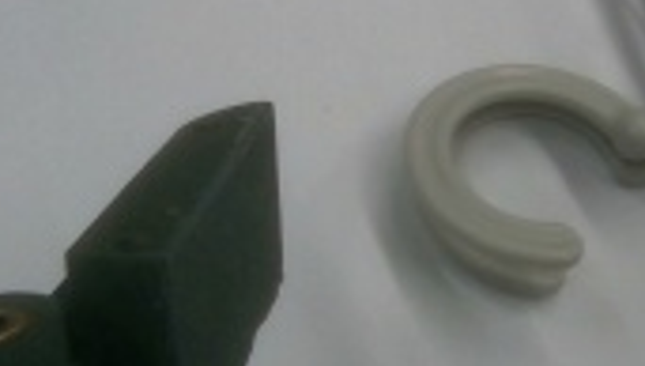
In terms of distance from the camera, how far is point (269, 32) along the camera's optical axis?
231mm

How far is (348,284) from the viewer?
0.19 m

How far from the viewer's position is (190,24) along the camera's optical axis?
23.0 cm

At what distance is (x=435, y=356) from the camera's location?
18.6cm

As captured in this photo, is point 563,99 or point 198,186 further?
point 563,99

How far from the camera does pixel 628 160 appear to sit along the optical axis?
20.4cm

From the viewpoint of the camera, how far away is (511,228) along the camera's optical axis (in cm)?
18.3

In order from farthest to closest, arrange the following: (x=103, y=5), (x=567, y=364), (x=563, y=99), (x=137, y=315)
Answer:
1. (x=103, y=5)
2. (x=563, y=99)
3. (x=567, y=364)
4. (x=137, y=315)

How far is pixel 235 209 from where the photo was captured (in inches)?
3.51

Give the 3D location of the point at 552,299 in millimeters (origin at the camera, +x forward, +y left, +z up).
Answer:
(195, -55, -28)

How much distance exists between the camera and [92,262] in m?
0.07

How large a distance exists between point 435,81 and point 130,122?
8.0 centimetres

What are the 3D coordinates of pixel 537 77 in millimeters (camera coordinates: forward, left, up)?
(211, -57, 28)

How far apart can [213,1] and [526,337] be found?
0.410ft

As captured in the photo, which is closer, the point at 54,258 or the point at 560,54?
the point at 54,258

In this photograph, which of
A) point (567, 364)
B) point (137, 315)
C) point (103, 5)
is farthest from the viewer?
point (103, 5)

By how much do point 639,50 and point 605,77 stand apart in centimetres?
1.7

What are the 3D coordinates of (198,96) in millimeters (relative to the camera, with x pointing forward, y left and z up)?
(218, 31, 23)

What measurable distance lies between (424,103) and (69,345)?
144mm

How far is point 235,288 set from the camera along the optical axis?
0.09 meters

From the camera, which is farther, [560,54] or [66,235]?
[560,54]

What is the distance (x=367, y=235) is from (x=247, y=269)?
11.0 cm
